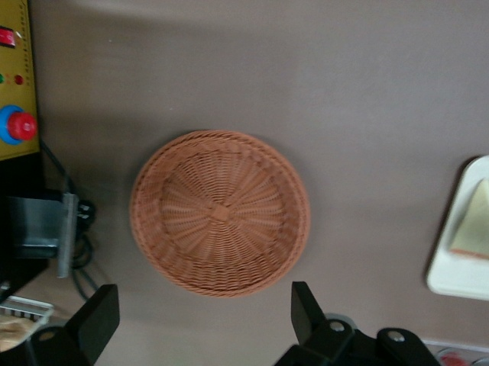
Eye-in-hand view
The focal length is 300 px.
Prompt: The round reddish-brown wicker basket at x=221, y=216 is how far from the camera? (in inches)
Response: It's 20.9 in away.

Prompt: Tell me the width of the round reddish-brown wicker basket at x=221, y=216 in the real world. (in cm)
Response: Best guess: 29.3 cm.

